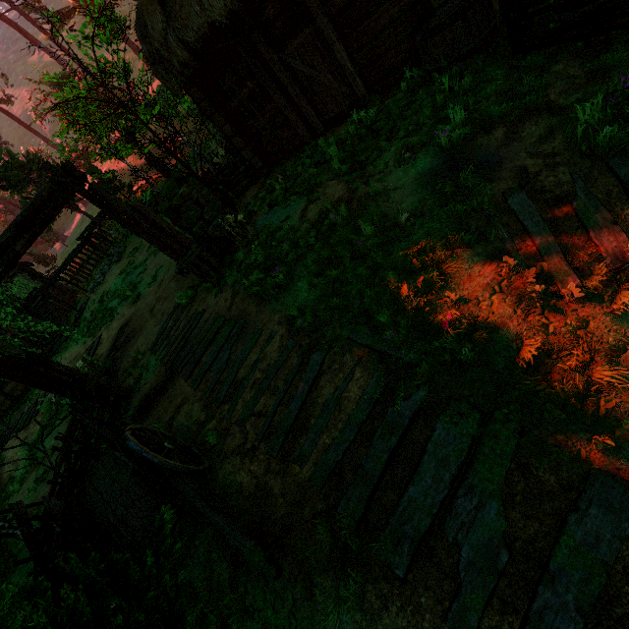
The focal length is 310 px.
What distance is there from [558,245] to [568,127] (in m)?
1.46

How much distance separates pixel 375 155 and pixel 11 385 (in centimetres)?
1986

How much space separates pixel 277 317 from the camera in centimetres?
530

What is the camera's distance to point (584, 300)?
2555mm

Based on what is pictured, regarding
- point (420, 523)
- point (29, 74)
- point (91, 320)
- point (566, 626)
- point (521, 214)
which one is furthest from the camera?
point (29, 74)

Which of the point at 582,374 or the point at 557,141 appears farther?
the point at 557,141

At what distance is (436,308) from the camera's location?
11.2 ft

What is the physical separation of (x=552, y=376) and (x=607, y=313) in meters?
0.60

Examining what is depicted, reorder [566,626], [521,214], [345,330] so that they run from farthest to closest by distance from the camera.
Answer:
[345,330]
[521,214]
[566,626]

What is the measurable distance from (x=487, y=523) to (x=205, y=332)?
5763 mm

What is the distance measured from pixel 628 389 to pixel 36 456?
12.9 meters

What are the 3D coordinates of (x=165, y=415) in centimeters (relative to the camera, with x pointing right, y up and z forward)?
(-275, -186, 580)

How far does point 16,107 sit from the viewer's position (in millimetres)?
63281

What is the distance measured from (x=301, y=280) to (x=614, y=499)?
14.1 ft

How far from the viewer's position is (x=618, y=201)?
110 inches

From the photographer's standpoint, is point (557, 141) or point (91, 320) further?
point (91, 320)

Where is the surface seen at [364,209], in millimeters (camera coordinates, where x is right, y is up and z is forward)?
(826, 1742, 5234)

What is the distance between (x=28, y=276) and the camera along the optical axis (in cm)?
2038

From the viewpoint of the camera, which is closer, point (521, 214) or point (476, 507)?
point (476, 507)

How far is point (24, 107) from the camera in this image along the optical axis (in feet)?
202

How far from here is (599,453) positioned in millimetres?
2100

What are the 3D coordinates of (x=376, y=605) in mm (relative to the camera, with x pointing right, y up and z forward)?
(474, -2213, 2389)

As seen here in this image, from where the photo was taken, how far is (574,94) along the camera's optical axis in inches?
146
